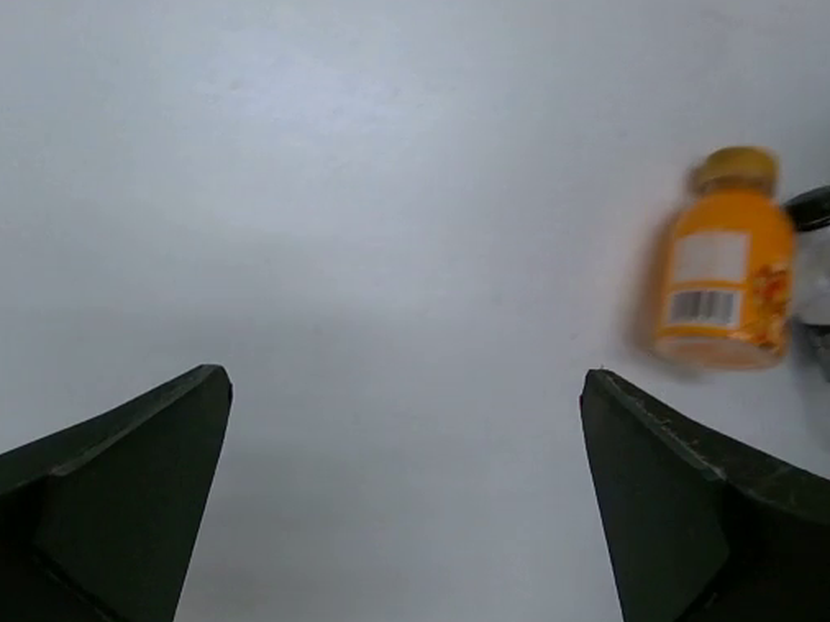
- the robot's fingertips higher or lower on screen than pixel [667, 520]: higher
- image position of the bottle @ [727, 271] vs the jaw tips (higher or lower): higher
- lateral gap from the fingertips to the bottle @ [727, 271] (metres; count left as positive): -0.153
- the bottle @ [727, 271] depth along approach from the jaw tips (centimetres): 13.4
